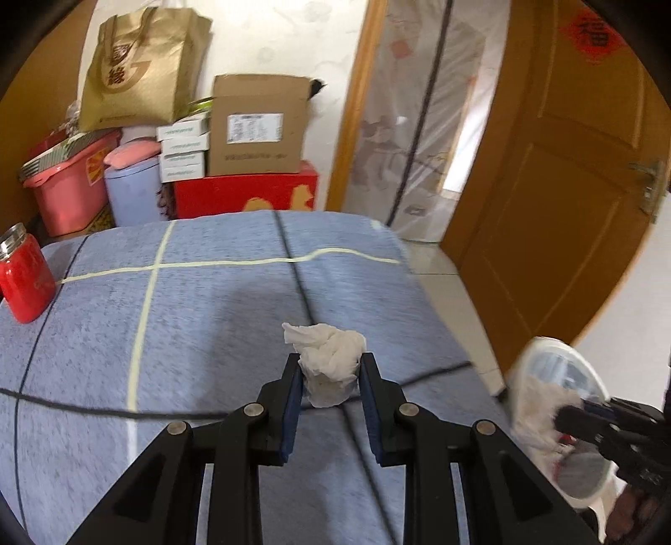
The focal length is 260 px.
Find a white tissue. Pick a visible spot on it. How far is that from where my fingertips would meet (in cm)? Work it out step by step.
Where the fingertips would meet: at (332, 360), depth ≈ 13.1 cm
White tissue: at (329, 351), depth ≈ 11.2 cm
Forward = object depth − fingertip depth = 11.2 − 13.1 = -1.9 cm
Right of the fingertips ≈ -0.1 cm
Down from the fingertips ≈ -0.9 cm
Straight-line distance = √(forward² + right² + down²) = √((-1.9)² + (-0.1)² + (-0.9)²) = 2.1 cm
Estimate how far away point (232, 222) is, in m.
0.32
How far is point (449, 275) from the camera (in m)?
1.29
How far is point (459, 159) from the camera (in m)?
1.13
